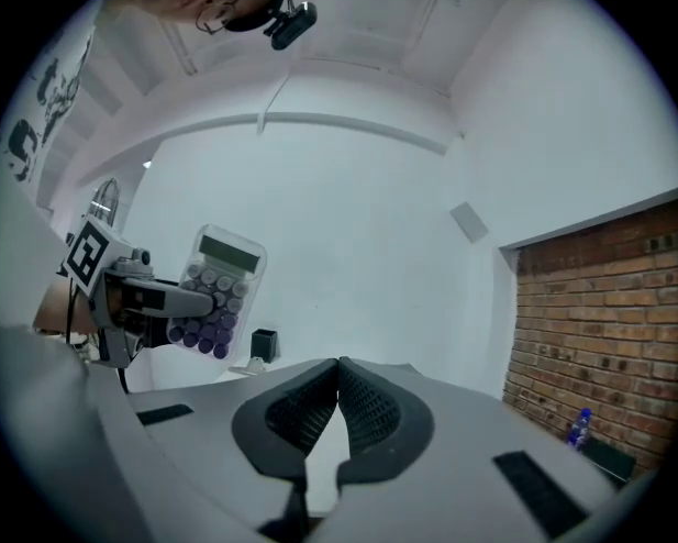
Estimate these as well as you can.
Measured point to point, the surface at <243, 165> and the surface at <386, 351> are 53 in apart.
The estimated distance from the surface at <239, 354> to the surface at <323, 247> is 27 in.
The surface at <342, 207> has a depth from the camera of 34 in.
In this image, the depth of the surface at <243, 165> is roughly 33 in.
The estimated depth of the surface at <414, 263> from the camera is 33 in.
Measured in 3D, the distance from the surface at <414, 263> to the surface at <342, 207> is 19 in.
